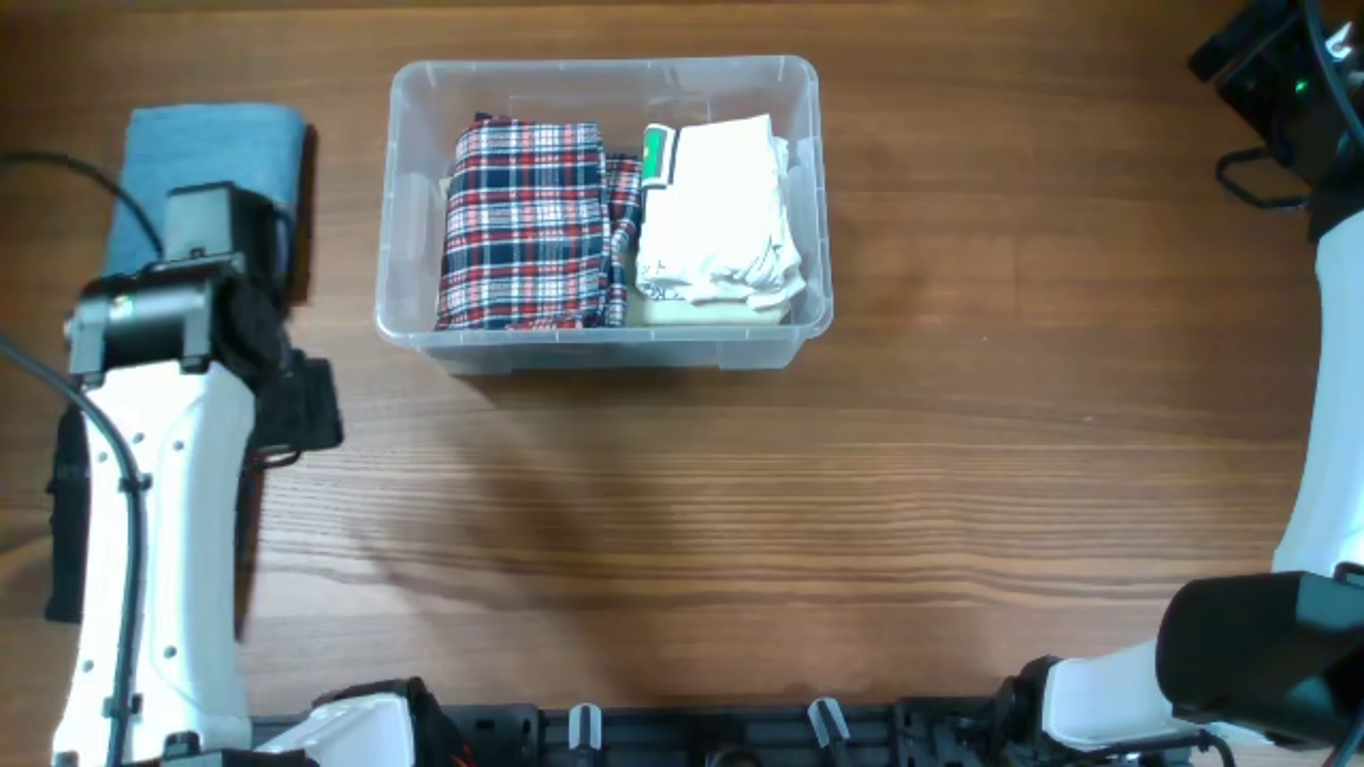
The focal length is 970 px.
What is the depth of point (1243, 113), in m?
0.619
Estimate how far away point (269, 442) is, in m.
0.638
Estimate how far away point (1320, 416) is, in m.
0.460
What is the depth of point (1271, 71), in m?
0.604
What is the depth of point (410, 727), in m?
0.678
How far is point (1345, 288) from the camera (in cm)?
46.1
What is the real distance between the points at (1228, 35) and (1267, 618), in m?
0.394
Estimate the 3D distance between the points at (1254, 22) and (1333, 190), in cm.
19.4
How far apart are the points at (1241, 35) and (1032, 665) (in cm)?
45.4
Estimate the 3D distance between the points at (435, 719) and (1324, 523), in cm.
57.5
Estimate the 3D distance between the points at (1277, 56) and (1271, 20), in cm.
2.8
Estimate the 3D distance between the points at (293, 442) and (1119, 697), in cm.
54.4
